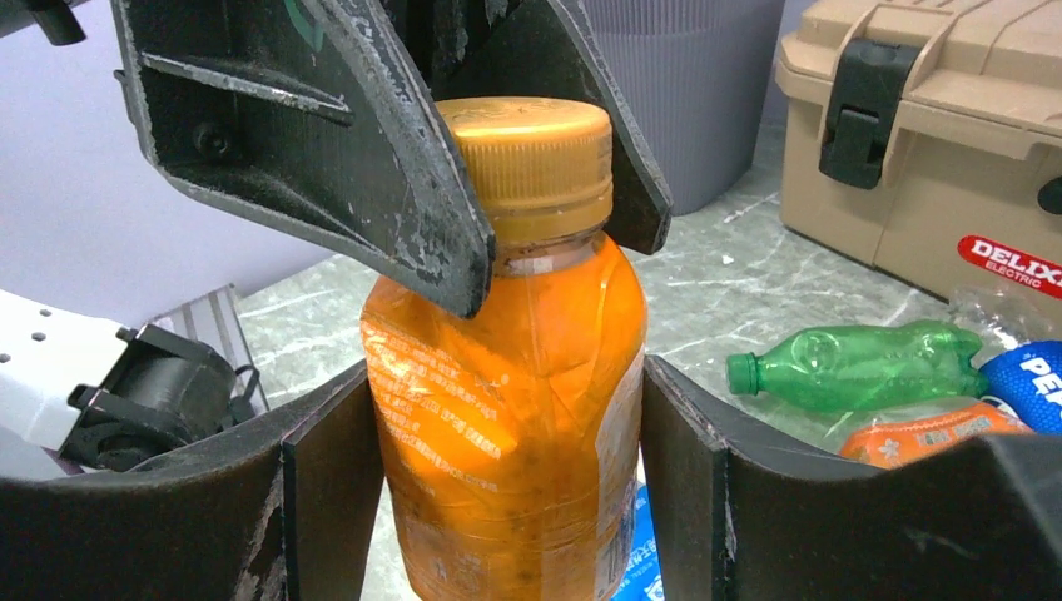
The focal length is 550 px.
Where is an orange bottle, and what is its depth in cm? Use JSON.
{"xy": [506, 387], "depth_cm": 9.5}
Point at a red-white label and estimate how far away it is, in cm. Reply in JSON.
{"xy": [1012, 263], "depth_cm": 38.9}
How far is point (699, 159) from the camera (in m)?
0.562
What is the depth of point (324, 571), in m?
0.096
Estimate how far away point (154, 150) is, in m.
0.106
